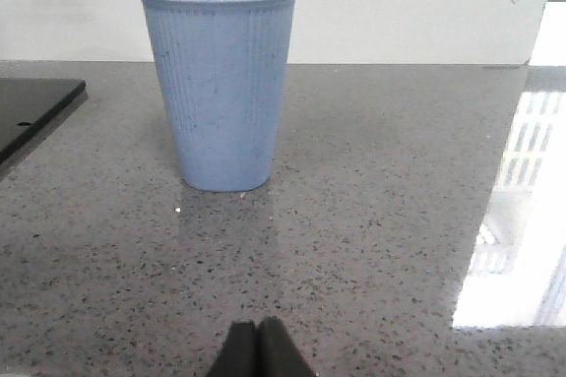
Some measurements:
* **the cup at (218,94) forward distance from tips along the gripper's axis:** 157 mm
* **the cup at (218,94) in-plane end effector correction:** left by 23 mm; up by 46 mm
